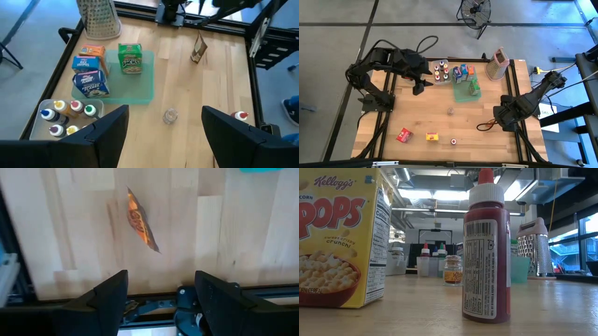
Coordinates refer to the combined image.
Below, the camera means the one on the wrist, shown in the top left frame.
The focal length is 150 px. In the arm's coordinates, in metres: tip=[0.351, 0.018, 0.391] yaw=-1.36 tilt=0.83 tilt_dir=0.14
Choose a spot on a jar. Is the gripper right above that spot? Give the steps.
Jar: pixel (170, 116)
Where the gripper would land: (145, 151)
Gap right in the picture ≈ 0.073 m
Gap up in the picture ≈ 0.095 m
Picture right, in the arm's axes = (cos(yaw), sin(yaw)) = (cos(-1.36), sin(-1.36)) = (0.209, -0.978)
Picture up, in the arm's axes = (-sin(yaw), cos(yaw)) = (0.978, 0.209)
Move = gap right × picture right + gap up × picture up = 0.073 × (0.209, -0.978) + 0.095 × (0.978, 0.209) = (0.108, -0.052) m
Target = tip + move = (0.351, 0.018) + (0.108, -0.052) = (0.459, -0.034) m
Length of the move = √(0.108² + (-0.052)²) = 0.120 m
Lined up (within 0.02 m)? 0.120 ≥ 0.02, so no
